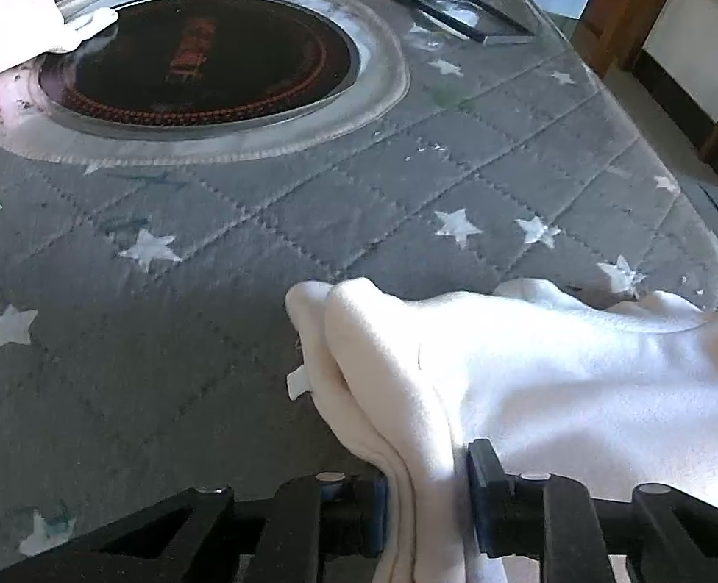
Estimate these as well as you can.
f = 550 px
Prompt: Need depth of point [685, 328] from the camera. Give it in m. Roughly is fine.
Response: 0.20 metres.

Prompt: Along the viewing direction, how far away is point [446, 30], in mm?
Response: 423 millimetres.

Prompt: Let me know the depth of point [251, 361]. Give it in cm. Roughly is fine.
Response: 19 centimetres.

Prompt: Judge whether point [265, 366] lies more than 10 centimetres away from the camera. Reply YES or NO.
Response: YES.

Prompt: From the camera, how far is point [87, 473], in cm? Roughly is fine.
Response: 15 centimetres.

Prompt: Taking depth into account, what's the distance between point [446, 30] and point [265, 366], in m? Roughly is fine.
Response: 0.35 metres.

